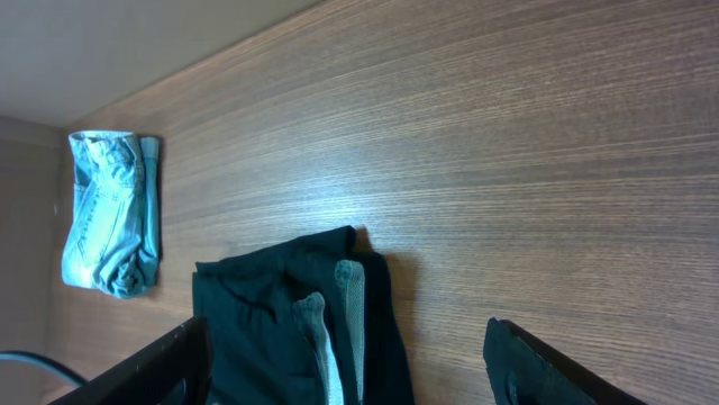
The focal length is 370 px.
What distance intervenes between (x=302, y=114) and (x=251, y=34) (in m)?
0.156

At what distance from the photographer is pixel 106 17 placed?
1.421 ft

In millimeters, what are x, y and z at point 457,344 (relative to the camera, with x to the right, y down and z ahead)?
(86, 120, 305)

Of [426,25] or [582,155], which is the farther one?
[426,25]

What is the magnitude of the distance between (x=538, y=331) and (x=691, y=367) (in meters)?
0.086

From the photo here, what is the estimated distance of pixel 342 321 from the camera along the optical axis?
313 millimetres

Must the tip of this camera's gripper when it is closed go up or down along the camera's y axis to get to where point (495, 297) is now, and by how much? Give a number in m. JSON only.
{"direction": "down", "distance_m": 0.042}

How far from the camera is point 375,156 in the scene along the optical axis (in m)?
0.366

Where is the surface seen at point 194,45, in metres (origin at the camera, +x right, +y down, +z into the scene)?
(-0.225, -0.218, 0.506)

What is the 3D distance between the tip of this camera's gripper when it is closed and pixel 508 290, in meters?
0.230

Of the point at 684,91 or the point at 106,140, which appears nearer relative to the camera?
the point at 684,91

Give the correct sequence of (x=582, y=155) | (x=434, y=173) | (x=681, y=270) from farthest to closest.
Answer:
1. (x=434, y=173)
2. (x=582, y=155)
3. (x=681, y=270)

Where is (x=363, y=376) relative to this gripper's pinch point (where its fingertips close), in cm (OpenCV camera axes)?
(0.7, 11.2, 21.0)

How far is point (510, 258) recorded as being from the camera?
28.9cm

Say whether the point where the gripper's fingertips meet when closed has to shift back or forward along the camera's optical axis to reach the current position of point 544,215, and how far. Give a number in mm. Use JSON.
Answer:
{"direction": "forward", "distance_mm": 184}

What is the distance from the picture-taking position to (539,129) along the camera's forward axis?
0.938 ft

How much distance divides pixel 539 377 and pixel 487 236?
242mm

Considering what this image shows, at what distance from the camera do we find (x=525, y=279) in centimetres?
28.2

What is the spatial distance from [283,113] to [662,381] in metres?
0.419

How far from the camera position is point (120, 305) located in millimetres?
620

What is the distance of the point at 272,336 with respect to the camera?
0.371m

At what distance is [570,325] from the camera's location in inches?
10.34

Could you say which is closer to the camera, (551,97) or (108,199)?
(551,97)

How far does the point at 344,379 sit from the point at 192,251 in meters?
0.317

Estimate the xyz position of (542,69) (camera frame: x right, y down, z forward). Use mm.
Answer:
(149, -105, 289)

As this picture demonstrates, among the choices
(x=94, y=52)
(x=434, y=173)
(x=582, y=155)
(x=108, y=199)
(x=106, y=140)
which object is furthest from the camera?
(x=108, y=199)

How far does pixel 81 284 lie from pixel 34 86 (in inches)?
13.65
